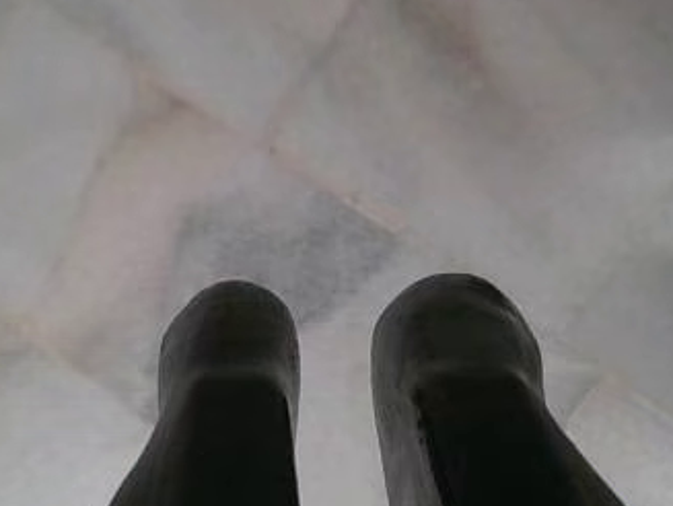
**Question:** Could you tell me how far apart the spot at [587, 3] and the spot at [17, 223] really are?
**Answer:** 47.8 cm

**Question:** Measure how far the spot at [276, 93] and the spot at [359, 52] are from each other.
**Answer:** 7.0 cm

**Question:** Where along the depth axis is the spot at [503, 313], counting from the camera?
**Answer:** 9.7 cm

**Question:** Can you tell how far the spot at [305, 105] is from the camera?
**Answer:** 64.8 cm

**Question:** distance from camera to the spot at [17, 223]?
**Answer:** 69.2 cm

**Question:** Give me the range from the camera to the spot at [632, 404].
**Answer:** 61.2 cm

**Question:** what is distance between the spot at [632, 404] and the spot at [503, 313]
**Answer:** 55.9 cm

